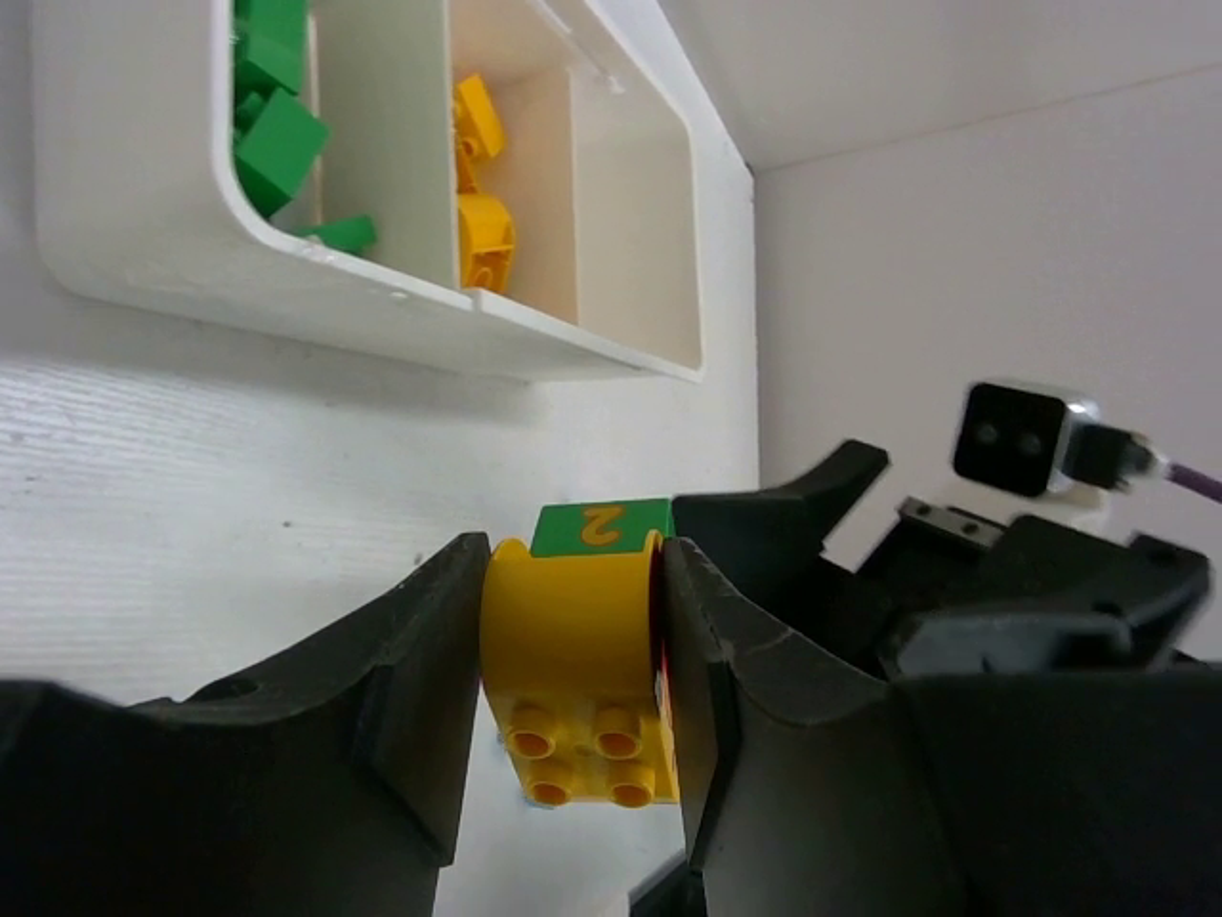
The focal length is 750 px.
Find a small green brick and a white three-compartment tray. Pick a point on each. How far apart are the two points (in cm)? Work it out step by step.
Small green brick: at (613, 526), depth: about 15.5 cm
White three-compartment tray: at (149, 224), depth: about 16.1 cm
Gap in the image plane: about 12.0 cm
Depth gap = 16.1 - 15.5 = 0.6 cm
Total distance = sqrt(gap in the image plane^2 + depth gap^2) = sqrt(12.0^2 + 0.6^2) = 12.0 cm
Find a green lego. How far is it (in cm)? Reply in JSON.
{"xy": [273, 153], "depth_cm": 22.1}
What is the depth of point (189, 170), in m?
0.146
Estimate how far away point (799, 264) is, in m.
0.903
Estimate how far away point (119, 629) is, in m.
0.206
